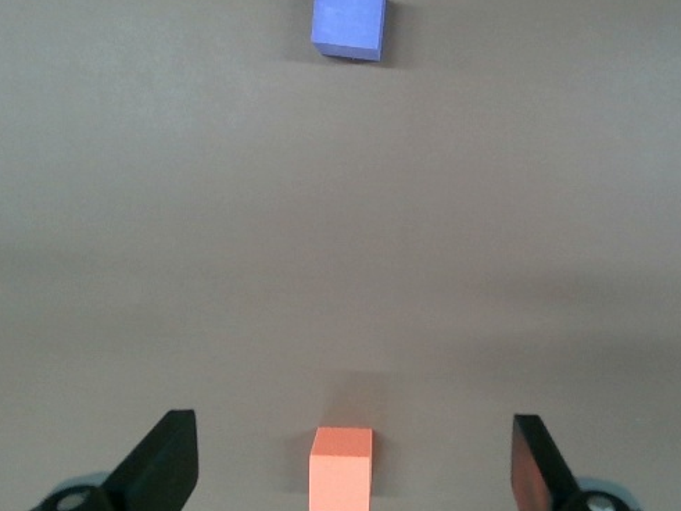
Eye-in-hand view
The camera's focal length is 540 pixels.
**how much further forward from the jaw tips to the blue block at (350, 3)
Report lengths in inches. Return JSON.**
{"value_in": 12.9}

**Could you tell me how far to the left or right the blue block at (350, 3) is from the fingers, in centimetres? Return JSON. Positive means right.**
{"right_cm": -2.5}

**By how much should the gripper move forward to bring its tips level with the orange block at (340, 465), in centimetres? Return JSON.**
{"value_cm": 34.6}

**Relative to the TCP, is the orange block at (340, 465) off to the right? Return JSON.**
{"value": false}

